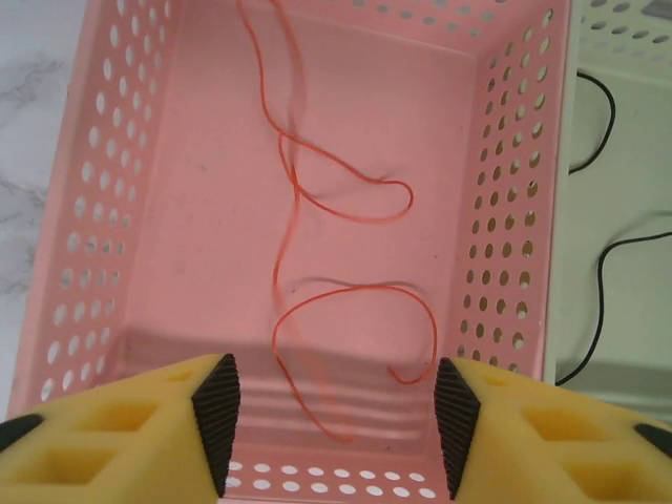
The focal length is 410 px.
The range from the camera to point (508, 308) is 204 mm.
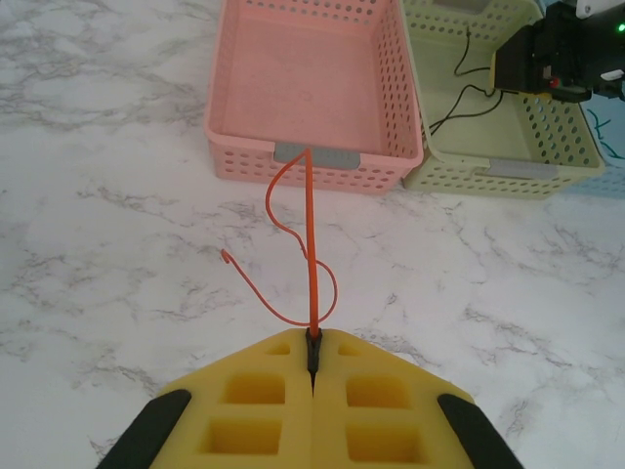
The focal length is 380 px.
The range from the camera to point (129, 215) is 379 mm.
